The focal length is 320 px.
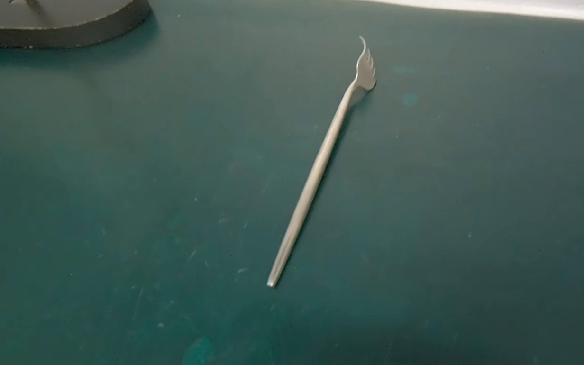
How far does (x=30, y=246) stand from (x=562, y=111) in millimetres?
389

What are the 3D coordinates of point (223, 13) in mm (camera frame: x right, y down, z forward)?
(-74, -183, 421)

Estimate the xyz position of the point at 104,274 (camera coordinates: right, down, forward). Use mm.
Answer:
(-102, 50, 201)

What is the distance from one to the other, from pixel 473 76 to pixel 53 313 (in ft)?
1.126

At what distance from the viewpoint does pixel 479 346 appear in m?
0.135

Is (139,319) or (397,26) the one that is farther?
(397,26)

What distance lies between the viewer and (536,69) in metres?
0.274

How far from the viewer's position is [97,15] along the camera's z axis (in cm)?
38.6

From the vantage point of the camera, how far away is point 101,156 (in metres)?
0.273

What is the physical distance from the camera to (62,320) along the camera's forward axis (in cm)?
18.6

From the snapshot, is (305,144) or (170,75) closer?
(305,144)

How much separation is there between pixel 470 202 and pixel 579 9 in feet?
0.991

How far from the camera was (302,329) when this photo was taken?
15.8 centimetres

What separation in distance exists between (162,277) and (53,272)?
6.2 cm

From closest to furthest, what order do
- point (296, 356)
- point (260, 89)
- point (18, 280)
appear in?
point (296, 356) < point (18, 280) < point (260, 89)

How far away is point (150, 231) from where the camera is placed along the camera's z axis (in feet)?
0.712

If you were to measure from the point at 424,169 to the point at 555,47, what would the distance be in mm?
230

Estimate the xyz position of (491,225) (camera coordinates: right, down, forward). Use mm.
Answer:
(124, 25, 176)

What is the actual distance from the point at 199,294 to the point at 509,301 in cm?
16.7

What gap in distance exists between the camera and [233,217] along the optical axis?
214 millimetres

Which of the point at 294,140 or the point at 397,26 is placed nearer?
the point at 294,140

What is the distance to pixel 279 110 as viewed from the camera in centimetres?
28.3

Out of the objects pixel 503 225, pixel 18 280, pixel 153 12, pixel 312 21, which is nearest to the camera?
pixel 503 225
